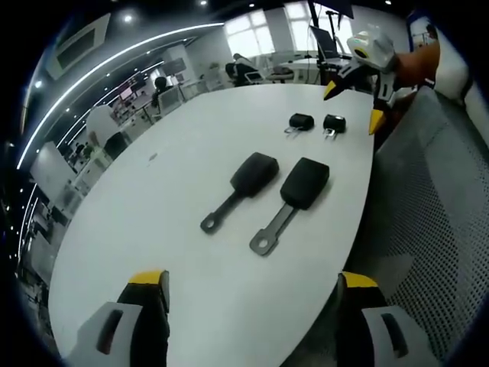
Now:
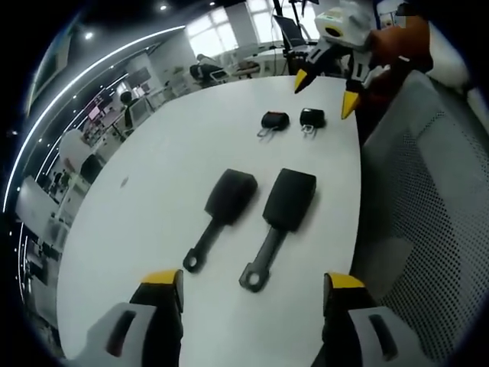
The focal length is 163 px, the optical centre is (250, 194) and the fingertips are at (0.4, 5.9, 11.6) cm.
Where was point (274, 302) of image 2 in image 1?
[279, 266]
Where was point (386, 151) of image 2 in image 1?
[396, 158]
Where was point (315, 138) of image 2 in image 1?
[335, 141]
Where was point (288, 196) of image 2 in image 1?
[304, 178]
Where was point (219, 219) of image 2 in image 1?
[241, 192]
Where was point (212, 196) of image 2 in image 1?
[238, 171]
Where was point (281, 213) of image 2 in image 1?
[296, 191]
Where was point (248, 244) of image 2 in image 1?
[263, 214]
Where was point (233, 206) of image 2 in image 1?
[256, 182]
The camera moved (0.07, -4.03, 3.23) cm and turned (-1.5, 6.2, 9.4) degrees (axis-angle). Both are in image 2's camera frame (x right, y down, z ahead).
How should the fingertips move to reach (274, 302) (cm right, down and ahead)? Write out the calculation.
Match in image 1: (279, 266)
Lens distortion: too large to triangulate
Depth ~ 14.5 cm
Right of the camera ~ 2.6 cm
Down from the camera ~ 11.5 cm
Offset = (right, down, depth) - fingertips = (2.6, 11.5, 14.5) - (0.4, 5.9, 11.6) = (2.2, 5.6, 2.9) cm
Would the fingertips close on that exact spot? no
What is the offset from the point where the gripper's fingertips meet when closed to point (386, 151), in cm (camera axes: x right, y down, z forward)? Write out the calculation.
Match in image 1: (396, 158)
Lens distortion: too large to triangulate
Depth ~ 17.8 cm
Right of the camera ~ 21.0 cm
Down from the camera ~ -6.7 cm
Offset = (right, down, depth) - fingertips = (21.0, -6.7, 17.8) - (0.4, 5.9, 11.6) = (20.6, -12.6, 6.2) cm
Would the fingertips close on that exact spot? no
